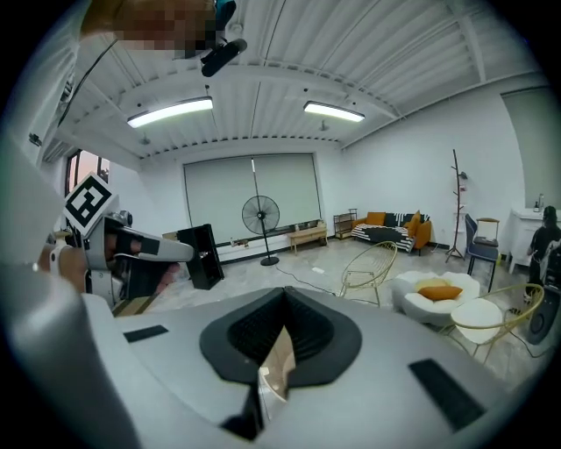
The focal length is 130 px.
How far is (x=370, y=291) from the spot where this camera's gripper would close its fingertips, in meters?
1.798

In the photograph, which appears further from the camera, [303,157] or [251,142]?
[303,157]

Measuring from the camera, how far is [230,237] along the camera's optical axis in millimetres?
3141

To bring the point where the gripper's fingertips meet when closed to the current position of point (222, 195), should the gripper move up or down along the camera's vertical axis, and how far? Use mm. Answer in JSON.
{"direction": "up", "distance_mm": 720}

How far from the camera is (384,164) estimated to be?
2591 millimetres

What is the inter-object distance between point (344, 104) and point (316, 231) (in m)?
2.724

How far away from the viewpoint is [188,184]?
9.087 ft

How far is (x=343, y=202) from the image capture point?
3.818 metres

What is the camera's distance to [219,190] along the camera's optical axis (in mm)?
3003

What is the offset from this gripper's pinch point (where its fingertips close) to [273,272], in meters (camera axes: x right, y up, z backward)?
(-0.180, -0.862, -2.236)

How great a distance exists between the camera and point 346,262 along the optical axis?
219.8cm

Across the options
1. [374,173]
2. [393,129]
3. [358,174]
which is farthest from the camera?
[358,174]

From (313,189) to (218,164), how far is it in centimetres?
264.9

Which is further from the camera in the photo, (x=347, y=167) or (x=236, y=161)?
(x=347, y=167)

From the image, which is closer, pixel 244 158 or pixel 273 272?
pixel 273 272

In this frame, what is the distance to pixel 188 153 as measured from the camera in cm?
251.8

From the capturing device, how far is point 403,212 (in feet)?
7.806

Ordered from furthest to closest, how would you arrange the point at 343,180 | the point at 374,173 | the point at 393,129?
the point at 343,180
the point at 374,173
the point at 393,129

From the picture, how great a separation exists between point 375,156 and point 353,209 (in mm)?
1635

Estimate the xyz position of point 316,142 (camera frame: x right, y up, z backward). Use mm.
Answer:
(949, 2322, -3457)

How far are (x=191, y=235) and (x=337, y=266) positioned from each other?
8.043 ft

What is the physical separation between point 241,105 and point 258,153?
1474 millimetres

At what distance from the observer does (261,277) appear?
7.227ft

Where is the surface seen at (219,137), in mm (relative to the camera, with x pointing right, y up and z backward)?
(-1443, 1907, -2498)

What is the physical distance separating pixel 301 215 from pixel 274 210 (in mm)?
1284

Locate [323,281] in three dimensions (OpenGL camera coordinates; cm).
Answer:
(57.3, -85.9, -177.9)

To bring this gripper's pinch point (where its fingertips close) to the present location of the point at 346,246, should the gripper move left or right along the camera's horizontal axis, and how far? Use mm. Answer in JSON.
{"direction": "right", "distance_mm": 1481}
